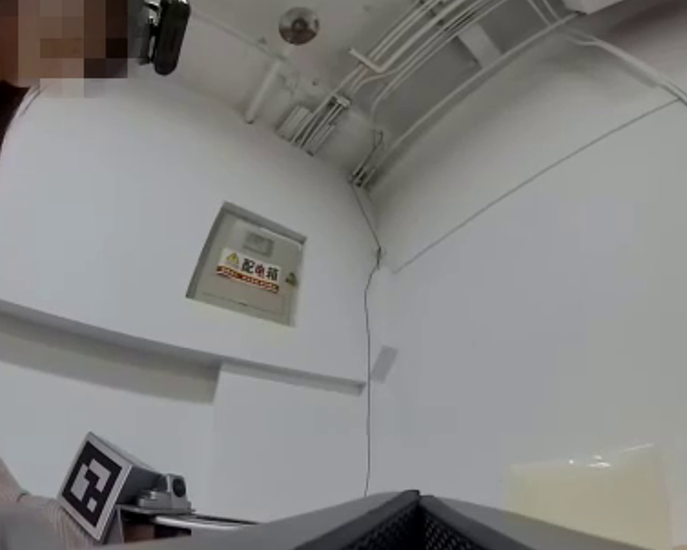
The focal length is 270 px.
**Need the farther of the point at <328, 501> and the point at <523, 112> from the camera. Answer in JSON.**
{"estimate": "point at <523, 112>"}

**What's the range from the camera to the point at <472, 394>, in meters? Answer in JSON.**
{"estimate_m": 0.83}

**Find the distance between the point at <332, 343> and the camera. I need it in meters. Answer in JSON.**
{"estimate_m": 1.21}

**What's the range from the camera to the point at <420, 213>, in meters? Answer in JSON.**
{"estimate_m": 1.50}

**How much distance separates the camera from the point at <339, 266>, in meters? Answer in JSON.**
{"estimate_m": 1.49}

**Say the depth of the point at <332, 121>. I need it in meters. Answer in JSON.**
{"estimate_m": 1.74}

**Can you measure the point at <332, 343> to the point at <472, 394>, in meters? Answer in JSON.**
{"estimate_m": 0.64}

